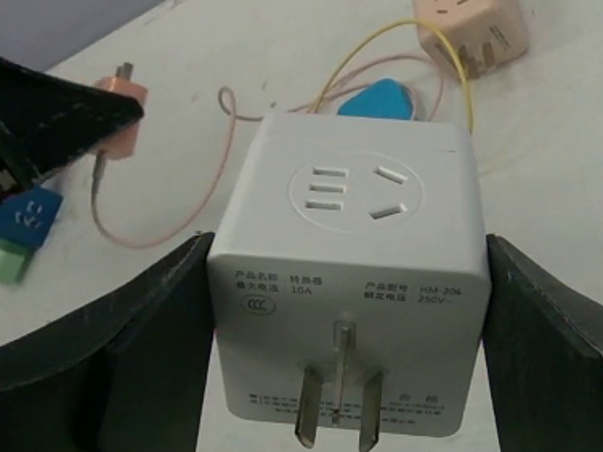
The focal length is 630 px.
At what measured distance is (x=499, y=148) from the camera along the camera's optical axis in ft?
1.268

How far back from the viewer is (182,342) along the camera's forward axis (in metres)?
0.121

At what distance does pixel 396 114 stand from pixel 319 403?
0.306 meters

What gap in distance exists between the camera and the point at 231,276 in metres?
0.132

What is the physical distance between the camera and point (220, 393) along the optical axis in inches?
18.33

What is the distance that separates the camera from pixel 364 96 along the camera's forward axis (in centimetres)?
44.9

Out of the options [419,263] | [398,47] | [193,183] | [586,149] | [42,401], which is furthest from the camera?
[193,183]

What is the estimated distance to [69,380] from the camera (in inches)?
3.04

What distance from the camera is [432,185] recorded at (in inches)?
5.60

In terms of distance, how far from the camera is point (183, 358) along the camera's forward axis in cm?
12.1

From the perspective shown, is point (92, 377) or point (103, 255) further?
point (103, 255)

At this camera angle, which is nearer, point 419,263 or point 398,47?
point 419,263

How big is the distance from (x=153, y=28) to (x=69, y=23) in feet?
0.518

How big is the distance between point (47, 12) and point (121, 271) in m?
0.388

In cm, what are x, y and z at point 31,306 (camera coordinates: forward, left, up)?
(65.8, 26.8, -8.0)

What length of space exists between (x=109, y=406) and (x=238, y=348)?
6.1 centimetres

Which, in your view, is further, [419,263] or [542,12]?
[542,12]

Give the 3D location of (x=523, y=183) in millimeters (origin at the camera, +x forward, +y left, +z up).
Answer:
(369, -133, 25)

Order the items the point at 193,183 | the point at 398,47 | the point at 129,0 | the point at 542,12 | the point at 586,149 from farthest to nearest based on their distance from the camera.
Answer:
1. the point at 129,0
2. the point at 193,183
3. the point at 398,47
4. the point at 542,12
5. the point at 586,149

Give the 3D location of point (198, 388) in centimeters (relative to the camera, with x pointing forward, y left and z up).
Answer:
(13.2, 2.1, -3.3)

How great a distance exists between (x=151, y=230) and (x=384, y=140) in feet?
1.480

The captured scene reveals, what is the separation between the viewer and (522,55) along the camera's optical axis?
1.302ft

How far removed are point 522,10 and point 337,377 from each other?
0.348 metres
